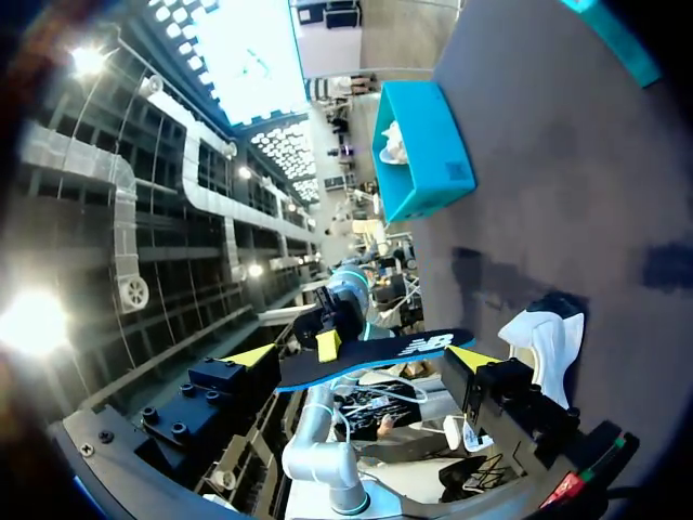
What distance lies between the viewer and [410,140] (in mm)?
408

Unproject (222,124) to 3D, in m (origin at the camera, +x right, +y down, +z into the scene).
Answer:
(-4.077, -4.168, 4.782)

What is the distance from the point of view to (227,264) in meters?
5.476

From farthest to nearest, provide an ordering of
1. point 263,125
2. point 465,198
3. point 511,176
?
point 263,125 > point 465,198 > point 511,176

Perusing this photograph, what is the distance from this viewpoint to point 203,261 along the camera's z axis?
4.527 meters

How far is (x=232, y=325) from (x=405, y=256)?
4.766 metres

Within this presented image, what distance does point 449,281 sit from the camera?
672mm

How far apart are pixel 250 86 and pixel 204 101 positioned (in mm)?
5314

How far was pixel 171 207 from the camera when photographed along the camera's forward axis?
137.54 inches

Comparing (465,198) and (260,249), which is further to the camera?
(260,249)

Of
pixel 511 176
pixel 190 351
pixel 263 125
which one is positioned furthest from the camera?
pixel 263 125

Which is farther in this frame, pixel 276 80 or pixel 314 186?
pixel 314 186

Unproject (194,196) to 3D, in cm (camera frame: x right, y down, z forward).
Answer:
(-383.5, -159.9, 401.5)

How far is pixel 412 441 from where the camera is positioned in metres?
2.184

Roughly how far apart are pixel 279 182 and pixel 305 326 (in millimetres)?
7969

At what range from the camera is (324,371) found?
21.9 cm

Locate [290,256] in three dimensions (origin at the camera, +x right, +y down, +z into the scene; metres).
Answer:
(-2.411, -0.347, 7.487)

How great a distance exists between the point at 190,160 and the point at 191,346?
163.58 inches

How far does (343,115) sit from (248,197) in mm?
4186

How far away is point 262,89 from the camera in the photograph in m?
1.168

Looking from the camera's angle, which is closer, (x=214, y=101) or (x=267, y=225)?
(x=214, y=101)

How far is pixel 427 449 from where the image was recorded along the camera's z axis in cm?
219.0

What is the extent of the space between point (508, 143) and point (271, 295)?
7726 millimetres
